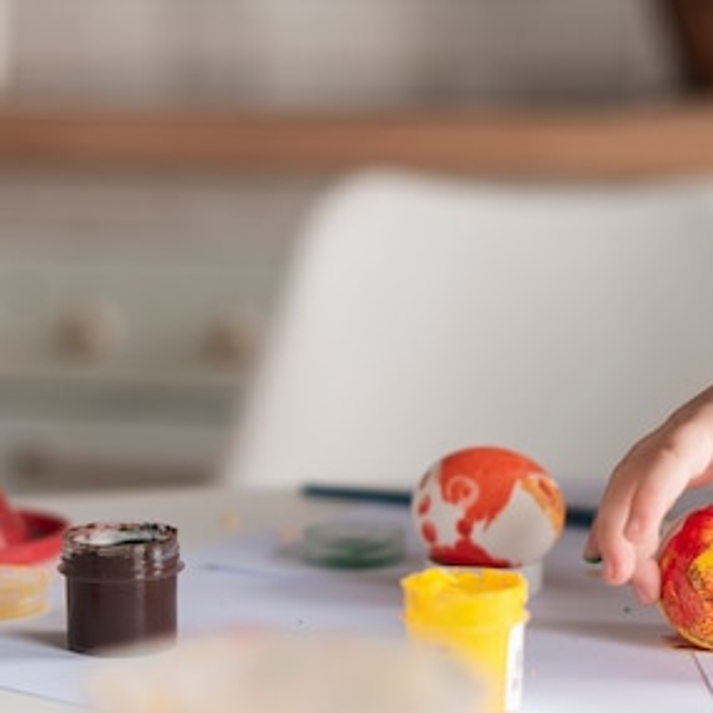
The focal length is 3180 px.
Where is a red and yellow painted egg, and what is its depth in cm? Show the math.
Location: (487, 509)
Edges: (412, 504), (564, 514)
Apparent size = sqrt((564 - 412)**2 + (514 - 504)**2) = 152 px
Physical size ~ 4.7 cm
Depth = focal length * physical size / apparent size = 3180 * 4.7 / 152 = 98.3 cm
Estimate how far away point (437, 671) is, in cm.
68.0
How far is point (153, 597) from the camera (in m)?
0.91
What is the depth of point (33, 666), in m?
0.90
